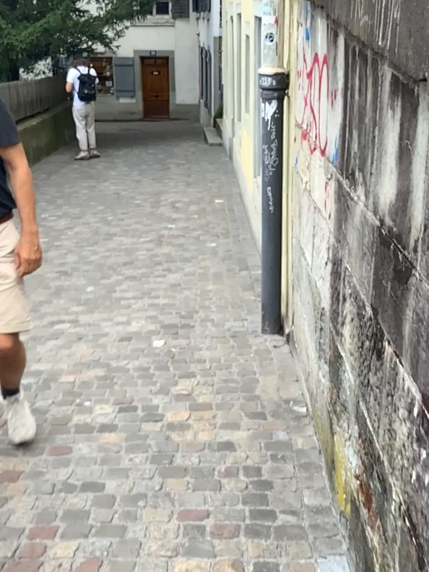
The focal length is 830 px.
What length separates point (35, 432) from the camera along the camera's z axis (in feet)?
11.1

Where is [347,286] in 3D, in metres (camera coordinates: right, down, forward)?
(0.38, 0.00, 2.38)

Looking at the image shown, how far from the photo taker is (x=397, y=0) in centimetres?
137

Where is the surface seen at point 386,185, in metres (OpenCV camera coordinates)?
(0.38, -0.22, 1.84)

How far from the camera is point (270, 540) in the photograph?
8.28 ft

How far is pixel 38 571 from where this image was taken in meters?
2.39

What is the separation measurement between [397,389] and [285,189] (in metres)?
2.77

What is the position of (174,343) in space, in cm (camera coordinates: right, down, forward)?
(-22, 31, 442)

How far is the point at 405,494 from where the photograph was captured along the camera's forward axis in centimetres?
161

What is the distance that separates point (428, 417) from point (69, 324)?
364cm

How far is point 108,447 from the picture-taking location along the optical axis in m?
3.21

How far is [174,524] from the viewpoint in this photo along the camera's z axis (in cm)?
263

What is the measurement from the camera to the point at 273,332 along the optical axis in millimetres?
4598

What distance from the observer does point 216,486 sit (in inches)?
113
